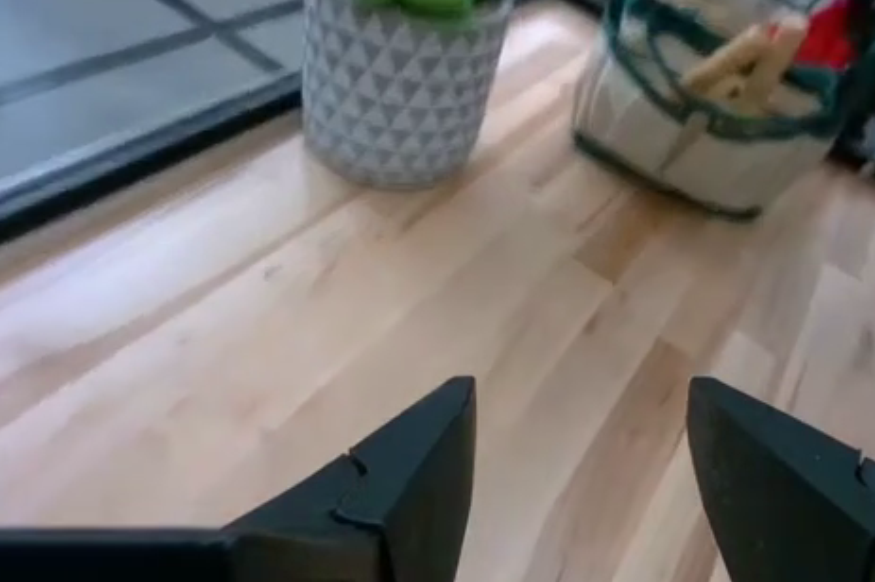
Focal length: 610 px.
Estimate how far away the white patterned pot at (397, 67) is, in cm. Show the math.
Physical size ~ 12.0 cm
Edges: (304, 66), (486, 101)
Size in the image = sqrt((486 - 304)**2 + (101 - 66)**2) = 185 px
Depth = focal length * physical size / size in the image = 610 * 12.0 / 185 = 39.6 cm
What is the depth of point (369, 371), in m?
0.337
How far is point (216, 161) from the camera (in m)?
0.408
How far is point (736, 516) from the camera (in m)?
0.085
